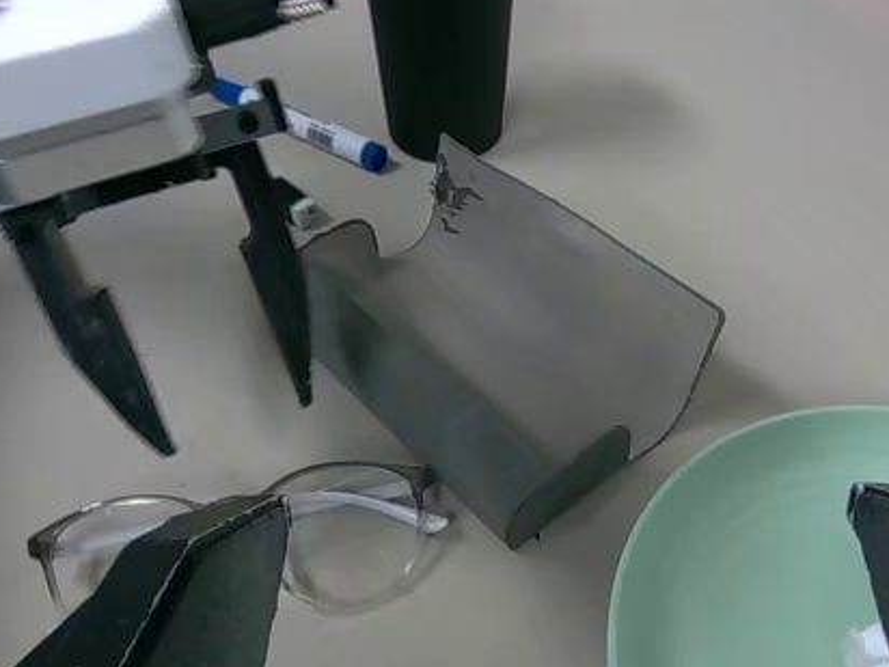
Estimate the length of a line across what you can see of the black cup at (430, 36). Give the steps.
True size ~ 5.9 cm
Opposite edges: (374, 36), (510, 36)
Apparent size = 510 - 374 = 136 px
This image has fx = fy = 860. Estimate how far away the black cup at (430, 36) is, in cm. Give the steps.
Distance from the camera = focal length * true size / apparent size = 860 * 5.9 / 136 = 37.3 cm
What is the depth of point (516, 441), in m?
0.274
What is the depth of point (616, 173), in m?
0.404
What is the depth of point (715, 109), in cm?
43.9
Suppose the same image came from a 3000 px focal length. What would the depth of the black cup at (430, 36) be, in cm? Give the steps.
Distance from the camera = focal length * true size / apparent size = 3000 * 5.9 / 136 = 130.1 cm
